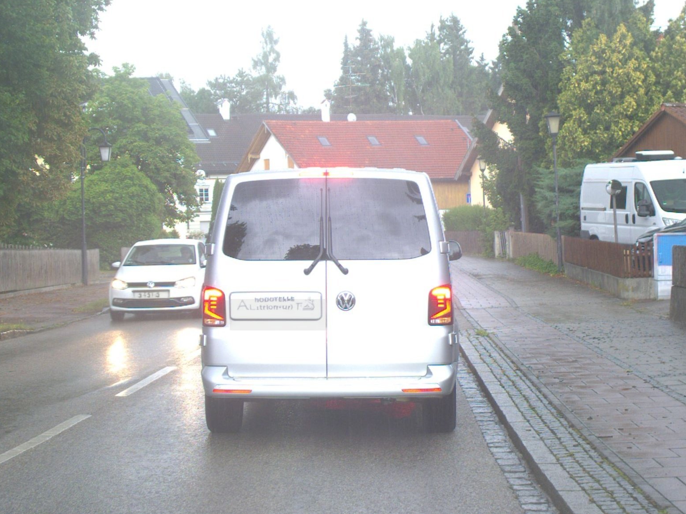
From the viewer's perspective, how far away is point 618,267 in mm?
31112

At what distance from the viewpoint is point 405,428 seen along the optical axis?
10345 mm

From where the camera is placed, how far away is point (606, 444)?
10.1m

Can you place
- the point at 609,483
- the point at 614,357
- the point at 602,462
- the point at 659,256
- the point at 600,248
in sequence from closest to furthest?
the point at 609,483 → the point at 602,462 → the point at 614,357 → the point at 659,256 → the point at 600,248

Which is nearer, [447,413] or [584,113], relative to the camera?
[447,413]

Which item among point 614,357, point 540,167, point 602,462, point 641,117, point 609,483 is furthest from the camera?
point 540,167

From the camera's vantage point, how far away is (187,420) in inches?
409

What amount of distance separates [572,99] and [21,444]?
113ft

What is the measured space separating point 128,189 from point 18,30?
2989 centimetres

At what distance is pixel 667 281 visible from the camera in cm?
2818

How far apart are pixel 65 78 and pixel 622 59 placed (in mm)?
16354

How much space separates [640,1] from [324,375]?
34.7m

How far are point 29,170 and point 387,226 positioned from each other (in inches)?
1037

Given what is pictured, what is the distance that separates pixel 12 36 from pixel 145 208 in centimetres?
2956

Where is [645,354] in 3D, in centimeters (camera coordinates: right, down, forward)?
(335, 107, 1684)

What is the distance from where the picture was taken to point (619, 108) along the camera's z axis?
42.1m

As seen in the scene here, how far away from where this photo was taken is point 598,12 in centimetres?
4562

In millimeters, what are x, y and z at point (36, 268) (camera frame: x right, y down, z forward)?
(-7600, 292, 37579)

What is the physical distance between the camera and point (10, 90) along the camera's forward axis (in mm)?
29964

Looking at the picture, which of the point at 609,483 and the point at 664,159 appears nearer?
the point at 609,483

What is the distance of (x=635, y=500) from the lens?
25.9 ft

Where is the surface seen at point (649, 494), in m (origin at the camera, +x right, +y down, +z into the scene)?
(1.64, 1.27, 8.14)

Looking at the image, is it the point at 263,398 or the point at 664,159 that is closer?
the point at 263,398
